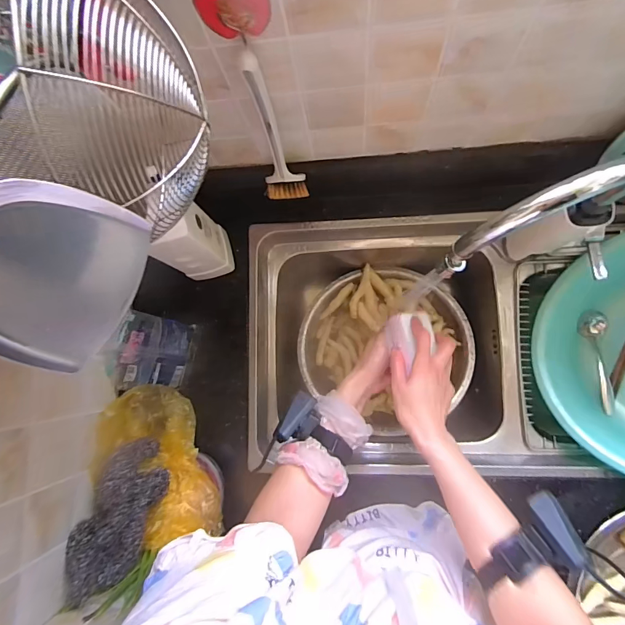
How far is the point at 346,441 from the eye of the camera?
505 millimetres

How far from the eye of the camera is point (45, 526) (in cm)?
43.5

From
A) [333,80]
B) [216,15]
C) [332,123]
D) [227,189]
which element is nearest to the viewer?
[216,15]

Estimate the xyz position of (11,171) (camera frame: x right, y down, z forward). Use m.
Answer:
(-0.146, -0.068, 0.187)

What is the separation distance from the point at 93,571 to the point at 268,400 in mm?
329

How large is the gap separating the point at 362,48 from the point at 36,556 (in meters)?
0.635

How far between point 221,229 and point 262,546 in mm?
469

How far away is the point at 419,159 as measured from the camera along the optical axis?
585 millimetres

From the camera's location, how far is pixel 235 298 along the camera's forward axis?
672 millimetres

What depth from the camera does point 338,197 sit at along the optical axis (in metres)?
0.663

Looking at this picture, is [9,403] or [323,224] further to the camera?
[323,224]

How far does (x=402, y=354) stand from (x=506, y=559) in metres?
0.251

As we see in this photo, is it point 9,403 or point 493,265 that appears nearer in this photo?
point 9,403

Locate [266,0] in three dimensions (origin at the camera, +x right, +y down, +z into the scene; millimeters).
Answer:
(-39, -263, 325)

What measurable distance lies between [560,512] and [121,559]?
1.685 ft

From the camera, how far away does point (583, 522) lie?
1.853 feet

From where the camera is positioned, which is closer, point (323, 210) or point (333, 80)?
point (333, 80)

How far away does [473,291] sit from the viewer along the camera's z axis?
75.1 cm

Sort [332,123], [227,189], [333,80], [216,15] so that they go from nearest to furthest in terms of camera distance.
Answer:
[216,15], [333,80], [332,123], [227,189]

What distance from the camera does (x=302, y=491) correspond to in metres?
0.461

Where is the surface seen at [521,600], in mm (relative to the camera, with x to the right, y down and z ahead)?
(197, 272, 363)

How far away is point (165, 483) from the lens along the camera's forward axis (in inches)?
21.39

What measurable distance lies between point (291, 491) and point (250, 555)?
0.321 feet
